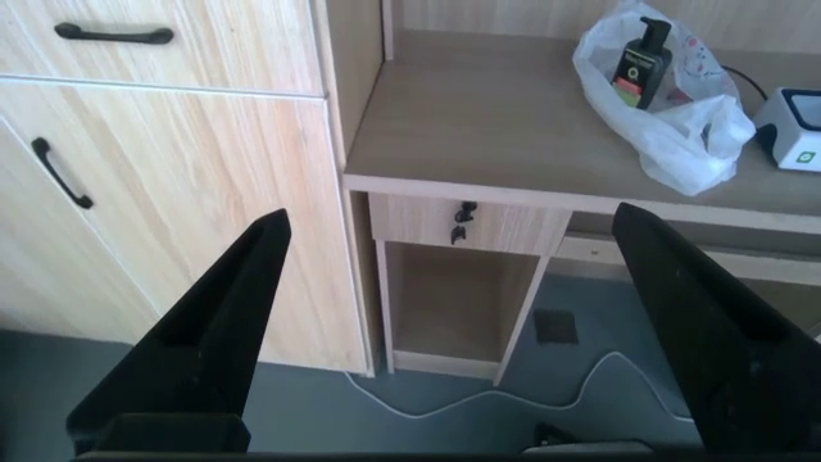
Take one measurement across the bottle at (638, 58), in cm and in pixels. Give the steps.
Physical size ≈ 6.4 cm
Edge pixels: (624, 51), (664, 71)
Size in the image = √((664 − 624)² + (71 − 51)²) = 45 px
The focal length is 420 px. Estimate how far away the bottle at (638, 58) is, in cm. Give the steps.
Depth = focal length × physical size / size in the image = 420 × 6.4 / 45 = 59.7 cm
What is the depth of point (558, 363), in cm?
108.5
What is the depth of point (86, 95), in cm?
50.9
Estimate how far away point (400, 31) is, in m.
0.80
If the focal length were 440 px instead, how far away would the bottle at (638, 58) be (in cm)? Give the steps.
Depth = focal length × physical size / size in the image = 440 × 6.4 / 45 = 62.6 cm
